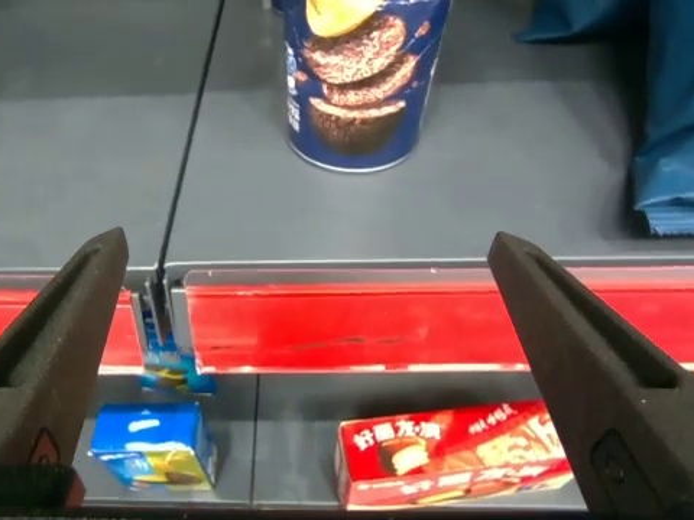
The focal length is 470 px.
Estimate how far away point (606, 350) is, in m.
0.084
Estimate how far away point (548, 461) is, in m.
0.463
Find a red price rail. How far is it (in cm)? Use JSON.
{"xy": [414, 319], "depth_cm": 20.2}
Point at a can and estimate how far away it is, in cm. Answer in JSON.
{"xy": [362, 42], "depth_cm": 19.3}
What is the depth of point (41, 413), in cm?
7.6
